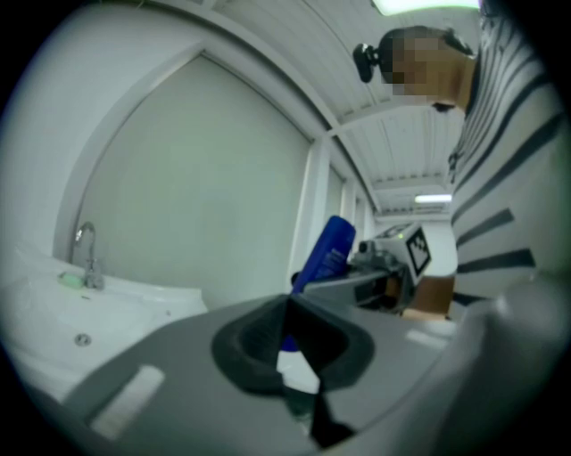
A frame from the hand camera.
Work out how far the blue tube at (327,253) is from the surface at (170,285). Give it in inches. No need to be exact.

They're about 33 in apart.

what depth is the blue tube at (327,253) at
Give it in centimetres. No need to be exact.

15 cm from the camera.

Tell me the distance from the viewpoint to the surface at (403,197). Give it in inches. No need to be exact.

I'd estimate 96 in.

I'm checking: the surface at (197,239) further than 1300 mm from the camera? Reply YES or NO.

NO

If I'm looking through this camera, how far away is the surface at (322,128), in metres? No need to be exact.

It's about 1.39 m away.

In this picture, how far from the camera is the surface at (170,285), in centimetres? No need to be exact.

Close to 57 cm.

